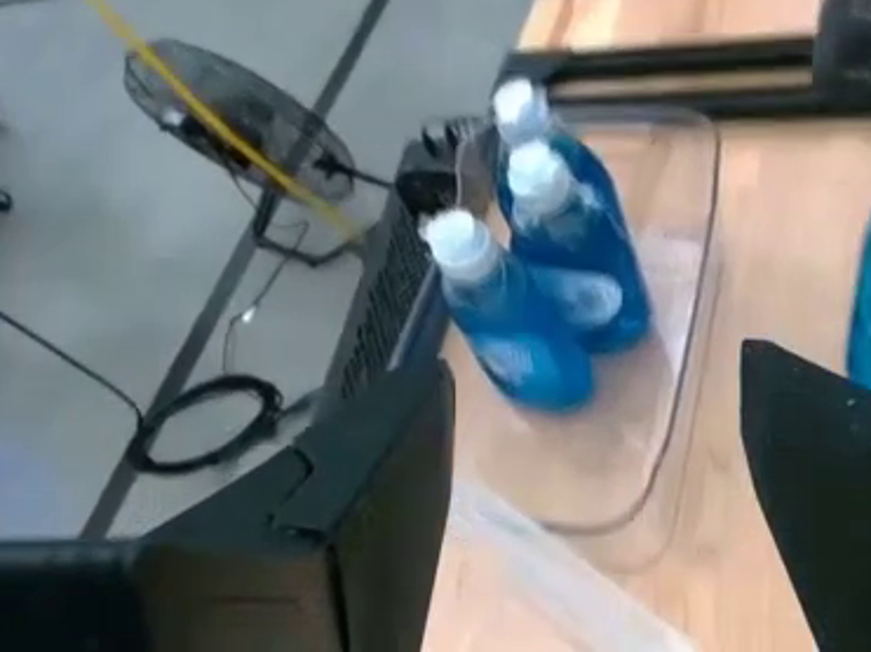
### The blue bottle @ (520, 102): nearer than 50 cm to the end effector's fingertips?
Yep.

